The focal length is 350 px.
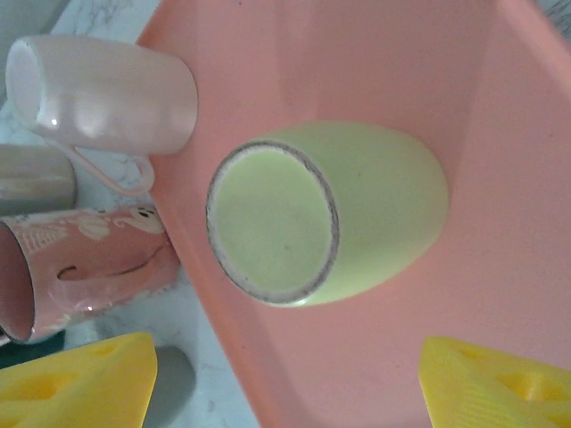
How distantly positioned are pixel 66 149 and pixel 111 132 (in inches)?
1.28

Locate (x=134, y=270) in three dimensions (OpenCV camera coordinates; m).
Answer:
(-0.112, 0.040, 0.259)

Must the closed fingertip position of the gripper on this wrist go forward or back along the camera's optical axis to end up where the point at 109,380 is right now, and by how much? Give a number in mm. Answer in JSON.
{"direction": "back", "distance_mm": 22}

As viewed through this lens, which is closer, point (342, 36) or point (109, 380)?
point (109, 380)

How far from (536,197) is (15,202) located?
0.414m

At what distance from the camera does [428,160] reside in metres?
0.170

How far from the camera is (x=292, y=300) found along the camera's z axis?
0.121m

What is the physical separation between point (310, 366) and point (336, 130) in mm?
176

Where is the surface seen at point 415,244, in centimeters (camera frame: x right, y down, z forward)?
(5.9, 1.3, 15.8)

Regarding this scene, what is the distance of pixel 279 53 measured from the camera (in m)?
0.226

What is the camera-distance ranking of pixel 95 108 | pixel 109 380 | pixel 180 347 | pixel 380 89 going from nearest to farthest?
pixel 109 380, pixel 380 89, pixel 95 108, pixel 180 347

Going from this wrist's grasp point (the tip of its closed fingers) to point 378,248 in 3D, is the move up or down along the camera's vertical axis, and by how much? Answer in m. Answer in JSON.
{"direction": "up", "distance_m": 0.025}

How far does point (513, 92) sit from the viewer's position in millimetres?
159

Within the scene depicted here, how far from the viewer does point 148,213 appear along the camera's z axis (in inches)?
11.77

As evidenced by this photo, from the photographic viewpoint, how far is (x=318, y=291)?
116 millimetres

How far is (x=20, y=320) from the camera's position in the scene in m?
0.253

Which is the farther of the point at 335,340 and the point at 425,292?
the point at 335,340

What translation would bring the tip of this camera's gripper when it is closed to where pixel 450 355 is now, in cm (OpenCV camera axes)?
(3.6, -0.5, -1.6)

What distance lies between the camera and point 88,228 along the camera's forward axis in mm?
250

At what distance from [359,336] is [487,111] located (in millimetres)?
145

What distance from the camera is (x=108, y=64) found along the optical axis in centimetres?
21.5

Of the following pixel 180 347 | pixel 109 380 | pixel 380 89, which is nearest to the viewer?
pixel 109 380

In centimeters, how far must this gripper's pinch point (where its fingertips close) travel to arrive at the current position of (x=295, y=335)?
16.1

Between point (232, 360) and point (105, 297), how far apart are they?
0.353ft

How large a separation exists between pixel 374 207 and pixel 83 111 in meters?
0.187

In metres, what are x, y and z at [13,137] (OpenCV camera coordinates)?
(-0.376, -0.110, 0.482)

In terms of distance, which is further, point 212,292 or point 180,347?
point 180,347
